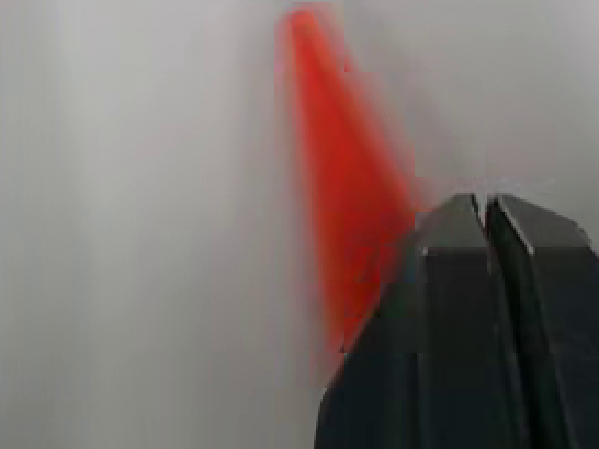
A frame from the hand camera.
Of point (284, 58) and point (312, 298), the one in front from the camera's view is point (312, 298).
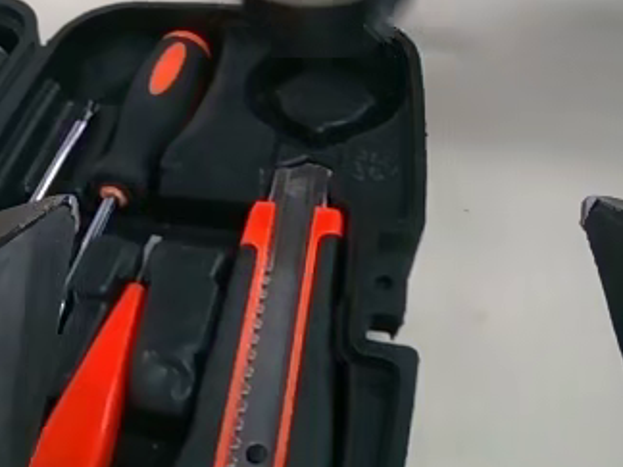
Of point (56, 131) and point (395, 346), the one in front from the camera's view is point (395, 346).
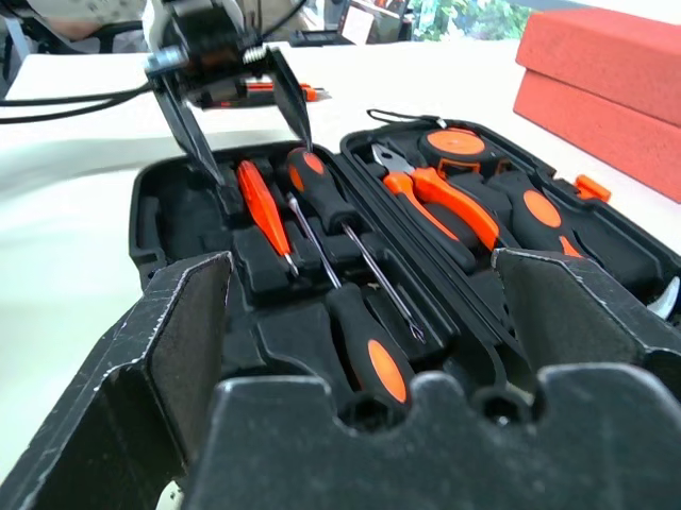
Of point (448, 133) and point (320, 89), the one in front from the camera's view is point (448, 133).
